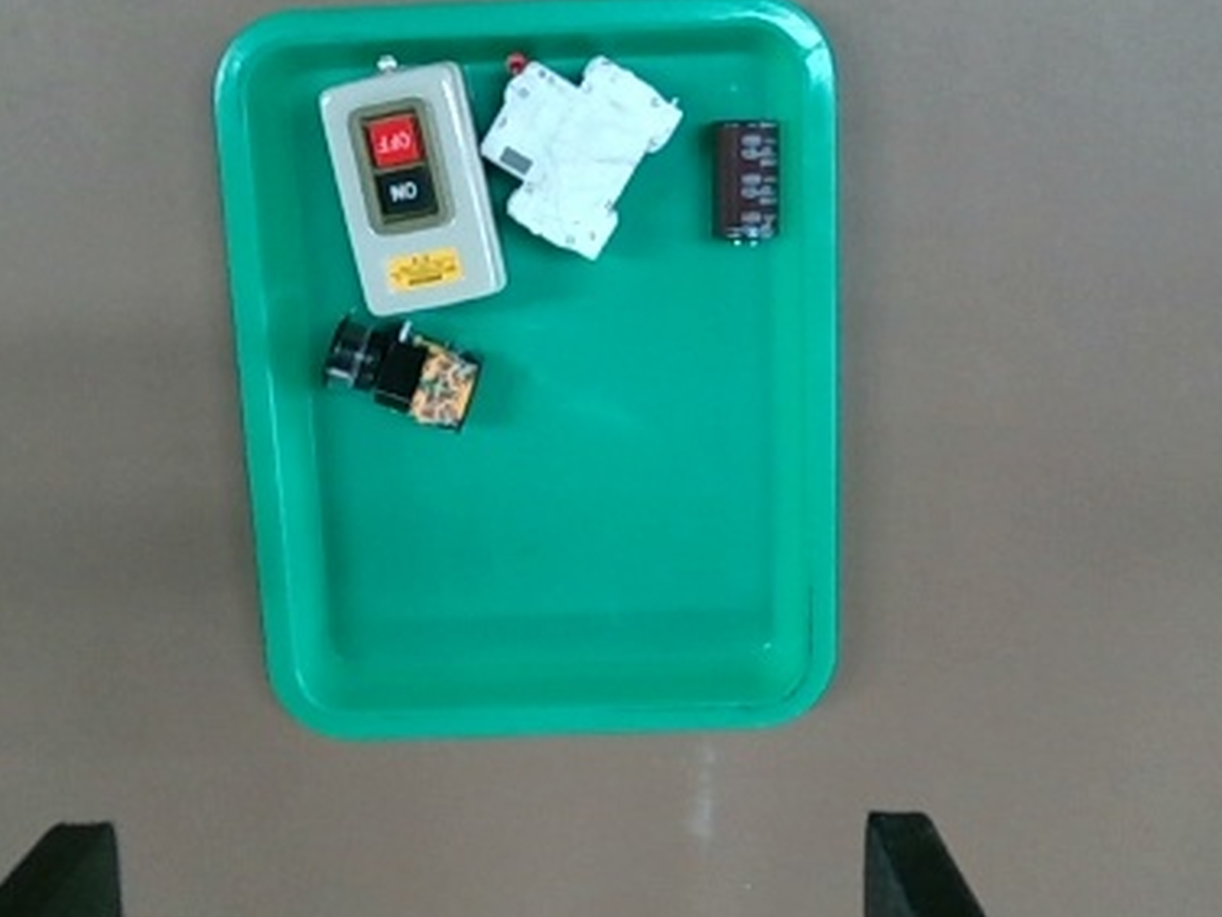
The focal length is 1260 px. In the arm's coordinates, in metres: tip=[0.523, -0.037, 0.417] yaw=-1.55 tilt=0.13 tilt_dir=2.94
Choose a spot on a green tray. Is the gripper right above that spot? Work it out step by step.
Green tray: pixel (609, 554)
Going straight down, the gripper lands at: (581, 302)
Offset right in the image ≈ 0.010 m
Offset up in the image ≈ -0.121 m
Image right, in the arm's axes = (cos(yaw), sin(yaw)) = (cos(-1.55), sin(-1.55)) = (0.021, -1.000)
Image up, in the arm's axes = (-sin(yaw), cos(yaw)) = (1.000, 0.021)
Move = offset right · image right + offset up · image up = 0.010 · (0.021, -1.000) + (-0.121) · (1.000, 0.021) = (-0.121, -0.013) m
Target = tip + move = (0.523, -0.037) + (-0.121, -0.013) = (0.402, -0.050) m
Distance to move = √((-0.121)² + (-0.013)²) = 0.122 m
Lined up (within 0.02 m)? 0.122 ≥ 0.02, so no
